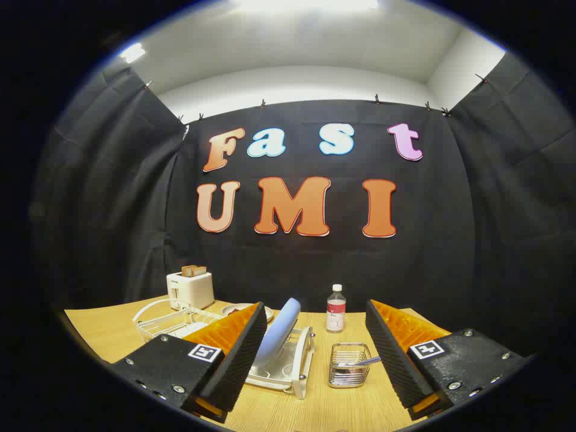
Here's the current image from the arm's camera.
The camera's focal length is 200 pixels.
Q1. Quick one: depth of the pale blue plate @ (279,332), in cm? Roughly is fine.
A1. approximately 26 centimeters

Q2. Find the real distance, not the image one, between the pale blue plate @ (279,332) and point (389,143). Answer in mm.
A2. approximately 1029 millimeters

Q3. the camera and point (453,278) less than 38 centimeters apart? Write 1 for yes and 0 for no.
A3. 0

